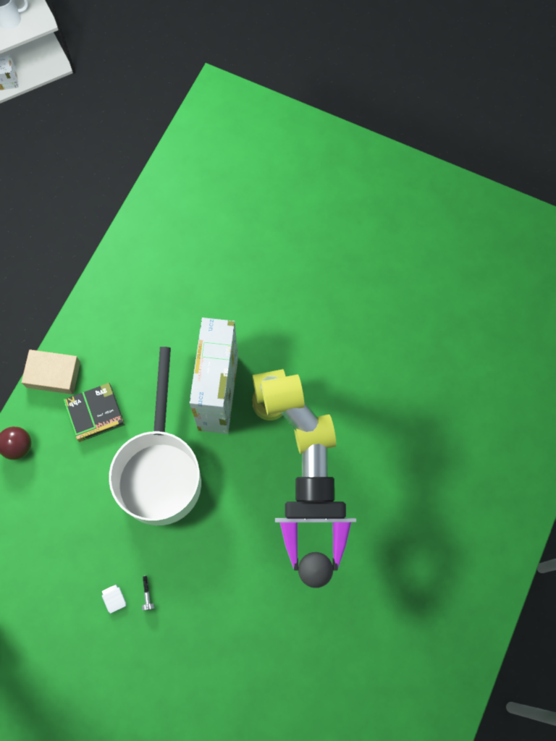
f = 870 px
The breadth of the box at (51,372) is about 0.10m.
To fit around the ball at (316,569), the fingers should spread 0.05m.
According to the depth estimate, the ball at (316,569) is 1.37m from the camera.
